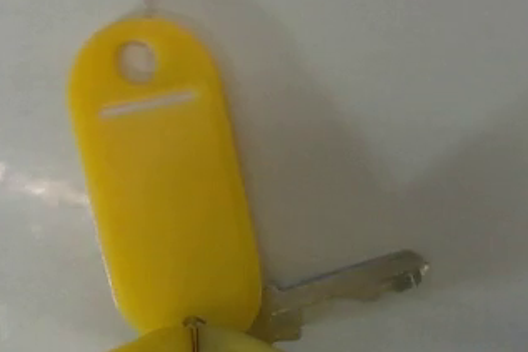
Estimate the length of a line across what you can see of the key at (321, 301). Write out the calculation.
Physical size ≈ 2.5 cm
Edges: (255, 319), (424, 274)
Size in pixels = √((424 − 255)² + (319 − 274)²) = 175 px
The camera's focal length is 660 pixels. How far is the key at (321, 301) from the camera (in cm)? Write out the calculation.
Distance = focal length × physical size ÷ size in pixels = 660 × 2.5 ÷ 175 = 9.4 cm
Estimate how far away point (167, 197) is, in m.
0.092
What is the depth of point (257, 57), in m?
0.089
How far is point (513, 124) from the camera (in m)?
0.085
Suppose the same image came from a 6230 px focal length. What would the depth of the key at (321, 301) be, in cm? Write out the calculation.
Distance = focal length × physical size ÷ size in pixels = 6230 × 2.5 ÷ 175 = 89.0 cm
